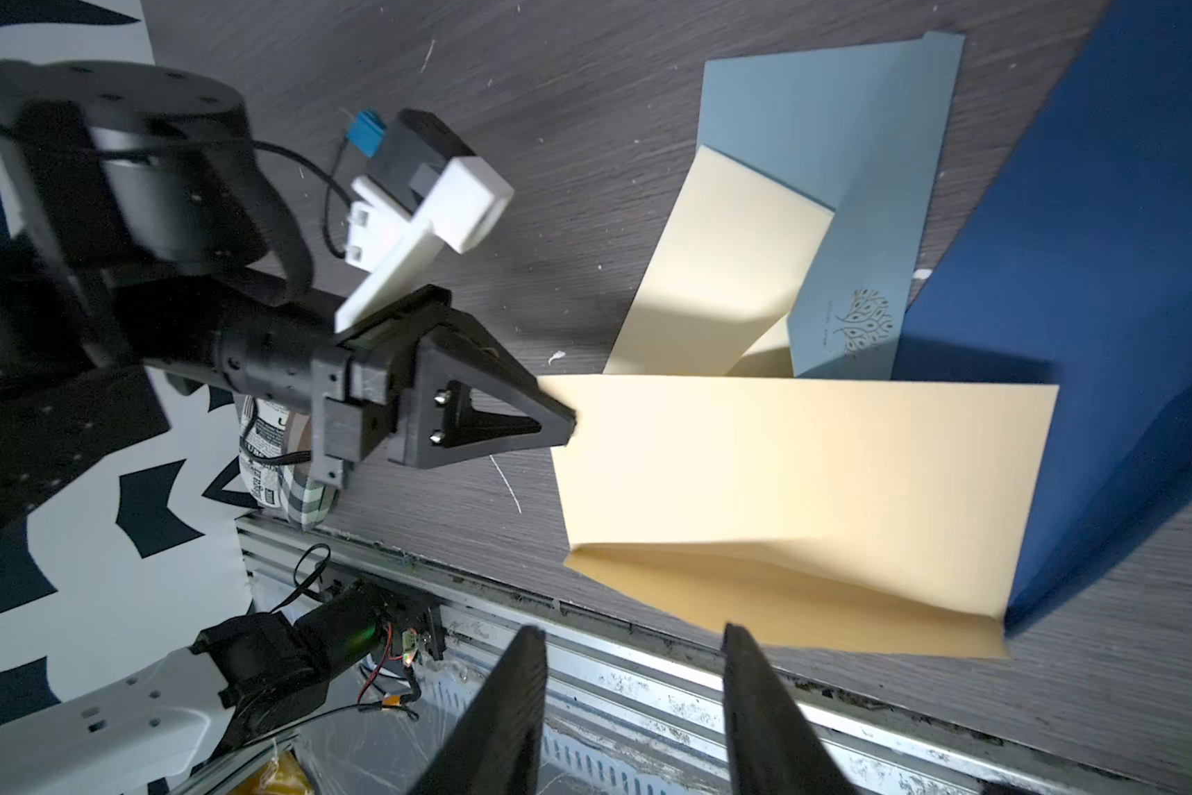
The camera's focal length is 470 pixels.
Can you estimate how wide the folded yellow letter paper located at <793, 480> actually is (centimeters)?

Probably around 11.2 cm.

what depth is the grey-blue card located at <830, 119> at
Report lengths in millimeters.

Somewhere near 208 mm.

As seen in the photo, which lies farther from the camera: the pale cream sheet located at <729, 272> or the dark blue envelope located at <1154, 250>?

The pale cream sheet is more distant.

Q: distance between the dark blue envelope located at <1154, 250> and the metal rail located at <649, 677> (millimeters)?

335 mm

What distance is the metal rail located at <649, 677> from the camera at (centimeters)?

Maybe 32.4 cm.

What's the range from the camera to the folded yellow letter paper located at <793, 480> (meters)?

0.213 m, roughly.

